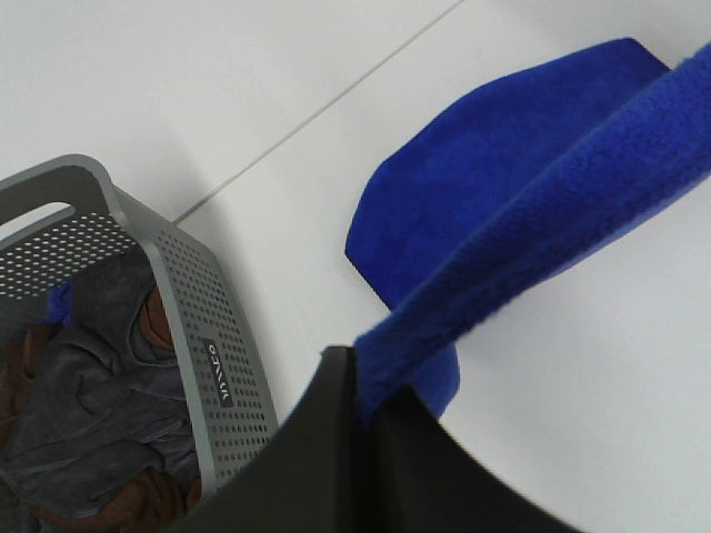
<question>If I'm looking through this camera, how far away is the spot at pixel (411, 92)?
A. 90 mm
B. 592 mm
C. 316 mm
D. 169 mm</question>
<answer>B</answer>
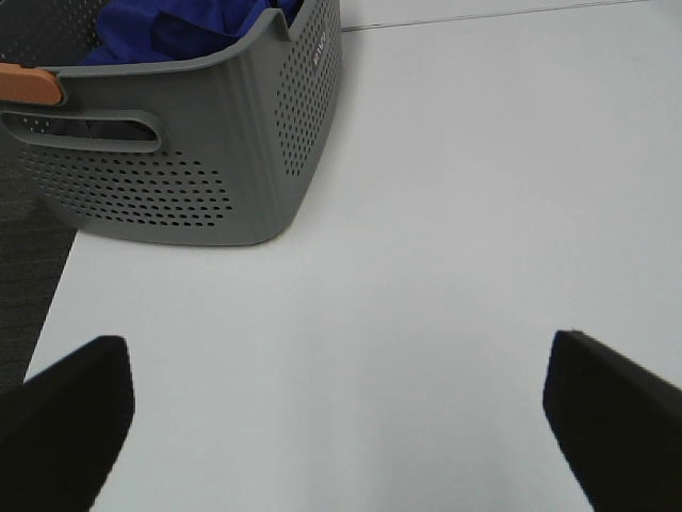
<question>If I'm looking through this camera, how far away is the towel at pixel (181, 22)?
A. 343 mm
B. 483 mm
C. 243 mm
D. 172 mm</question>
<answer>B</answer>
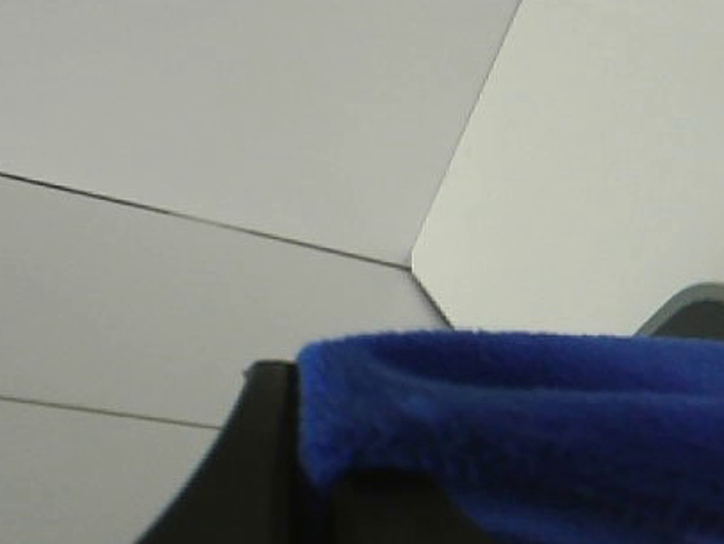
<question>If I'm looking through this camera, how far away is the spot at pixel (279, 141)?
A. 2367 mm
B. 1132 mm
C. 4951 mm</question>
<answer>B</answer>
